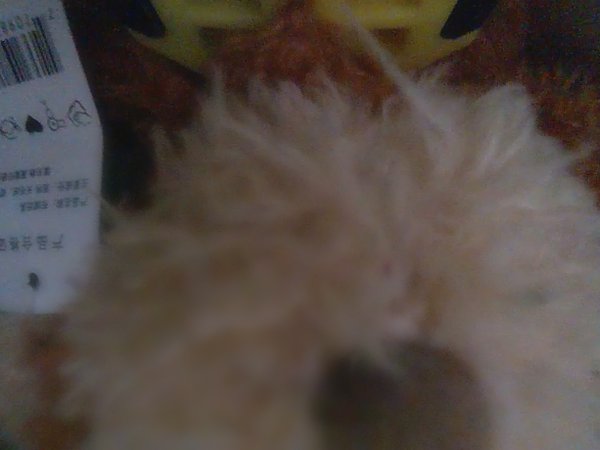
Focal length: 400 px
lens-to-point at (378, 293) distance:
7 cm
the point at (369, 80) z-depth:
7 cm
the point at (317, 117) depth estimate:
7 cm
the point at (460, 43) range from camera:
7 cm
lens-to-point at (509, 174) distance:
7 cm
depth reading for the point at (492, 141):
7 cm
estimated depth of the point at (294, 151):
7 cm
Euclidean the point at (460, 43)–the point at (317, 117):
3 cm
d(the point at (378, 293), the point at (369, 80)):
4 cm
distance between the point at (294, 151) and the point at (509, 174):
4 cm
